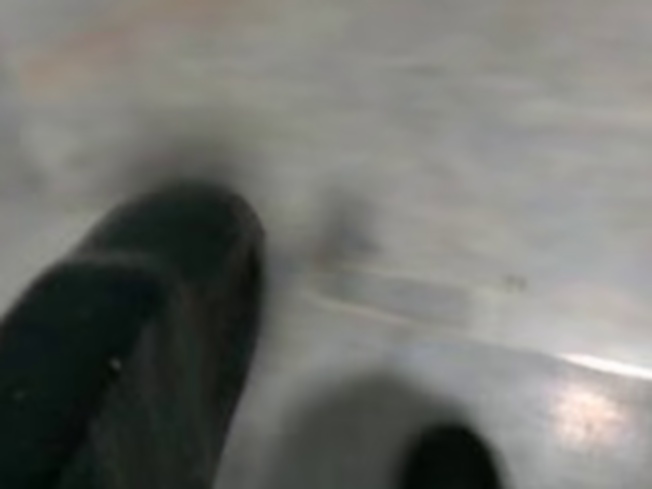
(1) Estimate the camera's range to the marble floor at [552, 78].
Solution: Roughly 665 millimetres.
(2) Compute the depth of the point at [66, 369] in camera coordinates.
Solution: Roughly 70 millimetres.
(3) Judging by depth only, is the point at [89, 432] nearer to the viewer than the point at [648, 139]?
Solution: Yes.
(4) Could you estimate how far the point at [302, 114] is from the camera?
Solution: Roughly 682 millimetres.
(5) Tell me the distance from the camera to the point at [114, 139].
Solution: Roughly 696 millimetres.
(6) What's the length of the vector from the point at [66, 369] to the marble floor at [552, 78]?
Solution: Roughly 629 millimetres.
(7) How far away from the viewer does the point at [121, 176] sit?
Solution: Roughly 693 millimetres.
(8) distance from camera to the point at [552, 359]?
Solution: Roughly 653 millimetres.
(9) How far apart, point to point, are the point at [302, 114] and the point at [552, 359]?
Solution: Roughly 229 millimetres.
